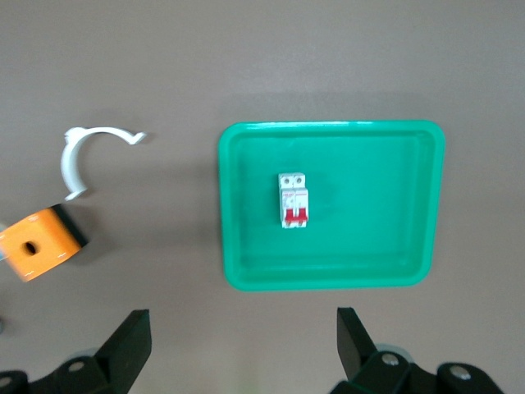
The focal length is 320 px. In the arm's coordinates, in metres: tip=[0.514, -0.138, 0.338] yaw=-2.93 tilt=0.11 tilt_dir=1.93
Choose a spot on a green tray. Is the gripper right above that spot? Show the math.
Green tray: at (372, 172)
Spot straight below the gripper: (251, 189)
Gap right in the picture: about 0.188 m
Gap up in the picture: about 0.024 m
Picture right, in the arm's axes = (cos(yaw), sin(yaw)) = (cos(-2.93), sin(-2.93)) = (-0.978, -0.210)
Picture up, in the arm's axes = (-sin(yaw), cos(yaw)) = (0.210, -0.978)
Move = gap right * picture right + gap up * picture up = 0.188 * (-0.978, -0.210) + 0.024 * (0.210, -0.978) = (-0.179, -0.063) m
New position = tip + move = (0.514, -0.138) + (-0.179, -0.063) = (0.335, -0.201) m
Length of the move = sqrt((-0.179)^2 + (-0.063)^2) = 0.190 m
Lined up (within 0.02 m)? 0.190 >= 0.02, so no
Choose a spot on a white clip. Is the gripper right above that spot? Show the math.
White clip: at (77, 135)
Spot straight below the gripper: (251, 189)
Gap right in the picture: about -0.252 m
Gap up in the picture: about 0.086 m
Picture right, in the arm's axes = (cos(yaw), sin(yaw)) = (cos(-2.93), sin(-2.93)) = (-0.978, -0.210)
Picture up, in the arm's axes = (-sin(yaw), cos(yaw)) = (0.210, -0.978)
Move = gap right * picture right + gap up * picture up = -0.252 * (-0.978, -0.210) + 0.086 * (0.210, -0.978) = (0.265, -0.031) m
New position = tip + move = (0.514, -0.138) + (0.265, -0.031) = (0.779, -0.169) m
Length of the move = sqrt(0.265^2 + (-0.031)^2) = 0.267 m
Lined up (within 0.02 m)? 0.267 >= 0.02, so no
